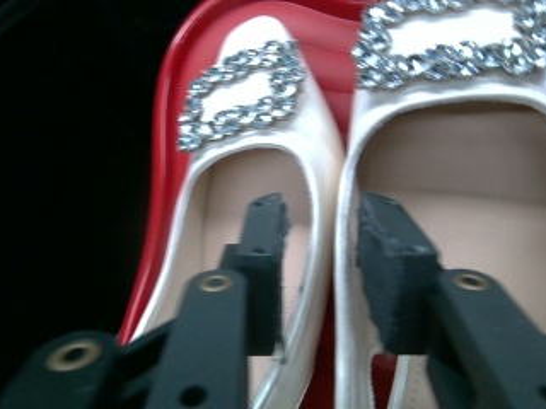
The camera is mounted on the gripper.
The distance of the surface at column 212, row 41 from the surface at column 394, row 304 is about 194 millimeters.
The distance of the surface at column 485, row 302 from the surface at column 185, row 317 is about 52 millimeters.
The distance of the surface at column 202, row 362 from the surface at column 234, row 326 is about 9 millimeters.
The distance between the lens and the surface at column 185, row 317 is 63 millimeters.
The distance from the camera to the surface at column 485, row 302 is 63 millimeters.
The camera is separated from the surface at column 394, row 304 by 76 millimeters.
